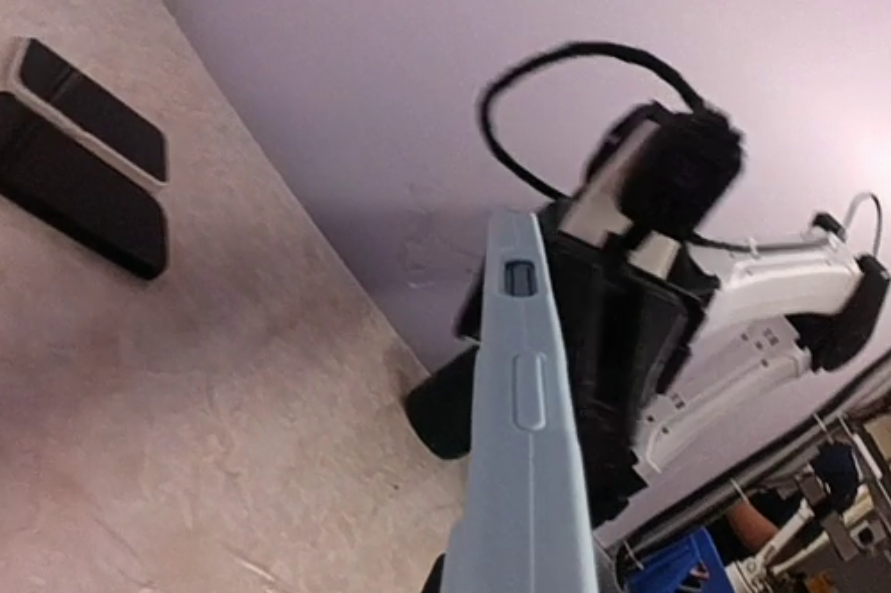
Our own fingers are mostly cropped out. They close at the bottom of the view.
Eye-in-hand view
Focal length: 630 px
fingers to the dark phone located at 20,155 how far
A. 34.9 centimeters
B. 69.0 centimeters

A

